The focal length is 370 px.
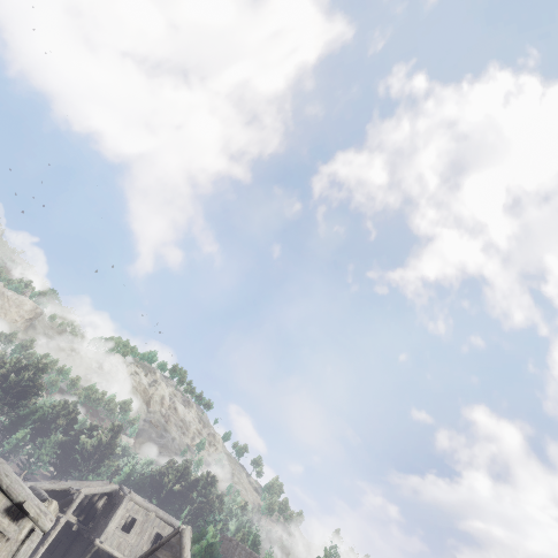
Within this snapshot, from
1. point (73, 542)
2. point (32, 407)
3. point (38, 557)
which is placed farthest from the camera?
point (32, 407)

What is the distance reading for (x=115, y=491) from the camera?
2840 cm

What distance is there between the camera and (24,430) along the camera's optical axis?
68.4 meters

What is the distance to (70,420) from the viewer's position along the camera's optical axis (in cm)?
7638

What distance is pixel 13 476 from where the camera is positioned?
10134 mm

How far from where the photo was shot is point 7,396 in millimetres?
70702

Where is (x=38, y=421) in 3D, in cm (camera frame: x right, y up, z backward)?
(-4801, -2802, -7653)

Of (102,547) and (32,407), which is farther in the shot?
(32,407)

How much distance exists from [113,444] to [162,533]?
141 ft

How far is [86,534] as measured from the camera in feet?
86.7

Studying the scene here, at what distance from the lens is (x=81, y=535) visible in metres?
27.6

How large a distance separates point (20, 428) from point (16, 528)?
268 feet

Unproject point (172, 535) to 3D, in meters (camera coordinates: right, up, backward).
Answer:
(-5.10, -12.13, -18.66)

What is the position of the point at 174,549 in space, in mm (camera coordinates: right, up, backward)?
(-4780, -12244, -17912)

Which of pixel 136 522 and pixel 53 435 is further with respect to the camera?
pixel 53 435

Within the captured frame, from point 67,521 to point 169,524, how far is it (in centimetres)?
712

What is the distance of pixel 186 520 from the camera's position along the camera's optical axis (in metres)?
75.2

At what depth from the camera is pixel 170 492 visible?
256 feet

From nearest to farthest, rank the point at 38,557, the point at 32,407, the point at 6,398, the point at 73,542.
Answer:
the point at 38,557
the point at 73,542
the point at 6,398
the point at 32,407

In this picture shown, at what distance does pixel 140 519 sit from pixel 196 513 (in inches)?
2263

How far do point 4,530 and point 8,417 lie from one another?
9288 centimetres

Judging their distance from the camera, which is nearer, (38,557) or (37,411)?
(38,557)

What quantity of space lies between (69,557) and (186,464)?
5905cm
